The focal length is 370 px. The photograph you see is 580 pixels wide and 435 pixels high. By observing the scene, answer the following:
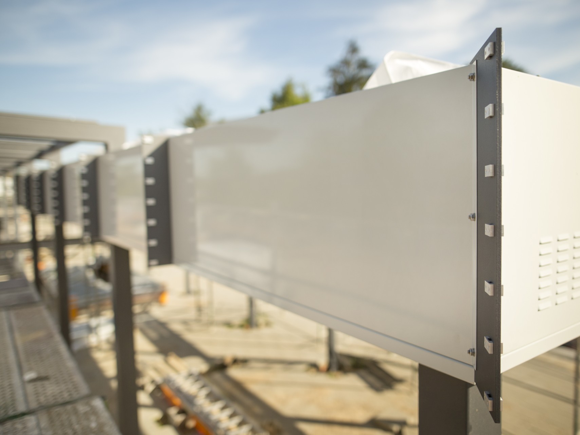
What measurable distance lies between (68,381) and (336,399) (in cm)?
601

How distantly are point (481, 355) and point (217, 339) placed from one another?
36.1ft

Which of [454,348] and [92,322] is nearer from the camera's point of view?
[454,348]

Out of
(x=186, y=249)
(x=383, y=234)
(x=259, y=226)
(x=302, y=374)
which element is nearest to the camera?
(x=383, y=234)

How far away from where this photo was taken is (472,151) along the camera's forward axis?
1.02 m

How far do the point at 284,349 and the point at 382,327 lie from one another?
31.2 feet

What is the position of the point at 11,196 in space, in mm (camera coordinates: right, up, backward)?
(-12078, 907, -16341)

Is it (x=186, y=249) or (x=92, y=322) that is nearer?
(x=186, y=249)

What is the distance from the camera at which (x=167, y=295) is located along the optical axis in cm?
1405

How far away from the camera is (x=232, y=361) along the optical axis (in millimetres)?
9433

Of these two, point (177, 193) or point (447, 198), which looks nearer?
point (447, 198)

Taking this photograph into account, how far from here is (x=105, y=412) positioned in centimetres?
268

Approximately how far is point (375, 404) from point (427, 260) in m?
7.47

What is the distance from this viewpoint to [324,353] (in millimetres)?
10009

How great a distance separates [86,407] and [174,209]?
1585 millimetres

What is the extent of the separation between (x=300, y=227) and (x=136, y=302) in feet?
40.7

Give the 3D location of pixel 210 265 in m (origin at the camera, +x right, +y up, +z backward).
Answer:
(-0.54, -0.33, -2.51)

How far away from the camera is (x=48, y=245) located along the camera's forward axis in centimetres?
845

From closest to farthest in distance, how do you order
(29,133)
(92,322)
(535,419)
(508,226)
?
(508,226) → (29,133) → (535,419) → (92,322)

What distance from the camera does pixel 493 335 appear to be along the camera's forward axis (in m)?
0.96

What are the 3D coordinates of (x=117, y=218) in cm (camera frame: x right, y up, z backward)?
(-171, 0, -370)

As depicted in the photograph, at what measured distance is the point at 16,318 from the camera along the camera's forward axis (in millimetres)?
4809

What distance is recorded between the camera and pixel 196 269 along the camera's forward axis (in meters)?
2.66
